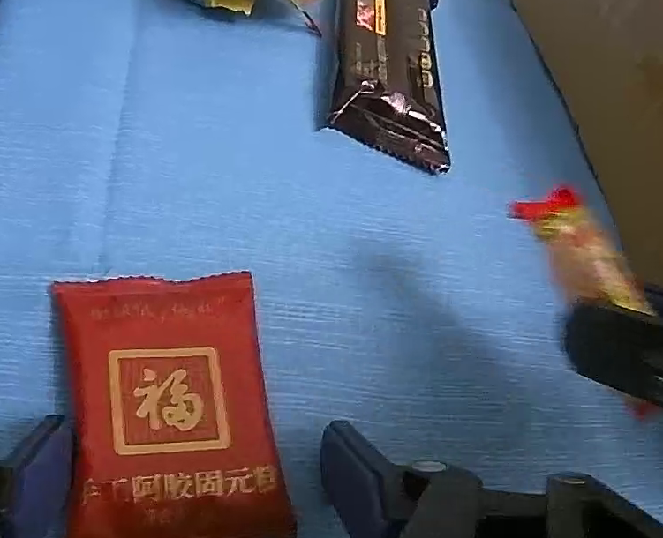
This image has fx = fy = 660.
Prompt: If I'm looking through this camera, how far away is pixel (x=115, y=432)? A rough figure will do.
Response: 15 cm.

Prompt: how far away is pixel (x=443, y=495) from the camera in this shot
A rough figure will do.
Response: 10 cm.

Prompt: Measure how much further back pixel (x=648, y=47) is relative to pixel (x=29, y=66). A rough figure will do.
Response: 4 cm.

Prompt: How much distance separates the camera from pixel (x=5, y=475)? A rough figure will do.
Response: 9 cm.

Prompt: From where this photo was taken, how far away is pixel (x=106, y=417)? A rough figure will do.
Response: 15 cm.

